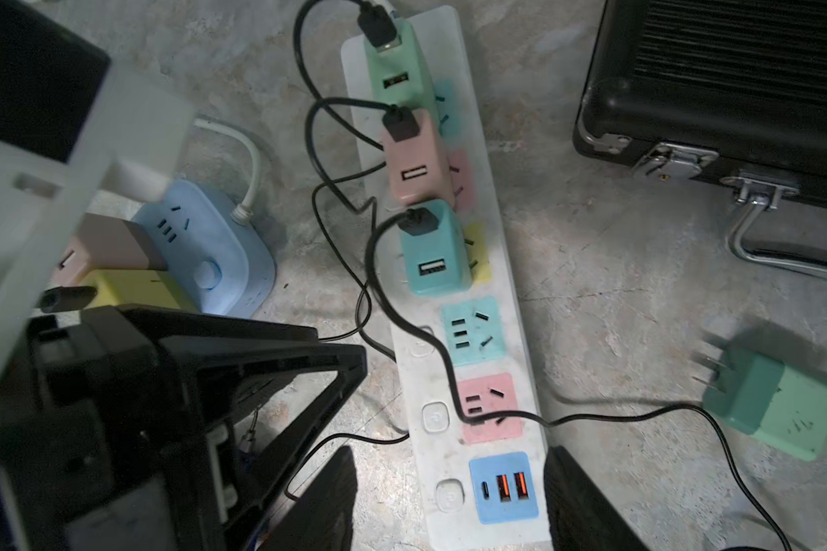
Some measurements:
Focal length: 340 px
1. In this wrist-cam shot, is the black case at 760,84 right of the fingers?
yes
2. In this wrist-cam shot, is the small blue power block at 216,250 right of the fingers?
no
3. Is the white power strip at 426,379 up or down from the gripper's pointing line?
down
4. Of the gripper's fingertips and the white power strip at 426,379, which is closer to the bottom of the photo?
the gripper's fingertips
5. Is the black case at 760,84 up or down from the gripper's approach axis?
up
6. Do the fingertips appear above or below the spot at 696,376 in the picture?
below
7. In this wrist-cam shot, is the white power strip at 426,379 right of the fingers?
no
